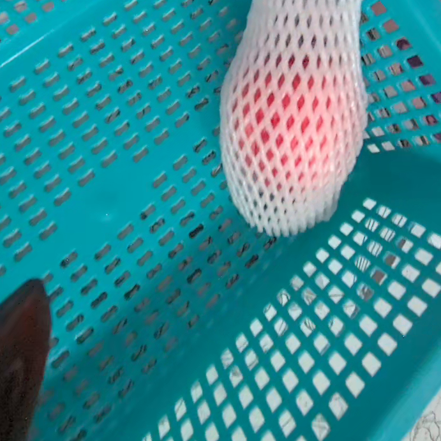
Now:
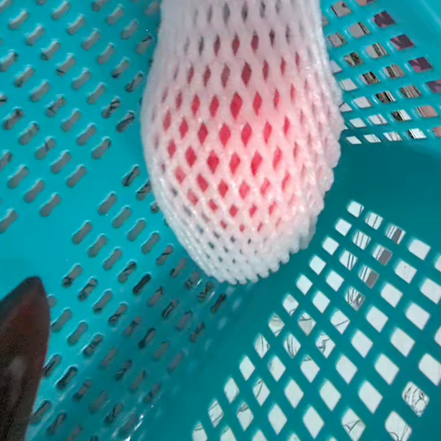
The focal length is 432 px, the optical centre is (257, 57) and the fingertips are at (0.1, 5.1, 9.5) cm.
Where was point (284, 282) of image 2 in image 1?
[306, 253]
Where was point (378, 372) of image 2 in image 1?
[365, 328]
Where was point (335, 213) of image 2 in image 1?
[352, 205]
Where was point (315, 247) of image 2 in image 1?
[334, 228]
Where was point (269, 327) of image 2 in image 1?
[290, 284]
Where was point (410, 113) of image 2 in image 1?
[418, 121]
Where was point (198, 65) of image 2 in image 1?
[273, 53]
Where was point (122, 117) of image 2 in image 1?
[199, 100]
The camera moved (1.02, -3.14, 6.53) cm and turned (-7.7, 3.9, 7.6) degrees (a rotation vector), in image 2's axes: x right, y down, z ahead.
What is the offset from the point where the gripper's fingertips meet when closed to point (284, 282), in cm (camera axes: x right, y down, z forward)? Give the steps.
Match in image 1: (306, 253)
Lens distortion: small
Without the rotation = (306, 253) rotated by (7.7, -3.9, -7.6) degrees = (295, 180)
Parallax in y = 180 - 282 = -102 px
Pixels from centre = 180 - 57 = 123 px
Depth = (focal length × move down - pixels from centre × move ahead) / parallax = (432 × (-3.14) - 123 × 6.53) / (-102) = (-1356.48 - 803.19) / (-102) = -2159.67 / (-102) = 21.2 cm
Right of the camera ≈ 1.3 cm
Down from the camera ≈ 10.3 cm
Offset = (right, down, depth) - fingertips = (1.3, 10.3, 21.2) - (0.1, 5.1, 9.5) = (1.2, 5.2, 11.7) cm
Would closing now pinch that exact spot? no
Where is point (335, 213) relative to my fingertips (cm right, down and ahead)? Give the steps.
Match in image 1: (352, 205)
Lens distortion: small
Without the rotation = (352, 205) rotated by (7.7, -3.9, -7.6) degrees = (333, 130)
Parallax in y = 130 - 213 = -83 px
Pixels from centre = 130 - 57 = 73 px
Depth = (focal length × move down - pixels from centre × move ahead) / parallax = (432 × (-3.14) - 73 × 6.53) / (-83) = (-1356.48 - 476.69) / (-83) = -1833.17 / (-83) = 22.1 cm
Right of the camera ≈ 4.0 cm
Down from the camera ≈ 7.5 cm
Offset = (right, down, depth) - fingertips = (4.0, 7.5, 22.1) - (0.1, 5.1, 9.5) = (3.9, 2.4, 12.6) cm
Would closing now pinch that exact spot? no
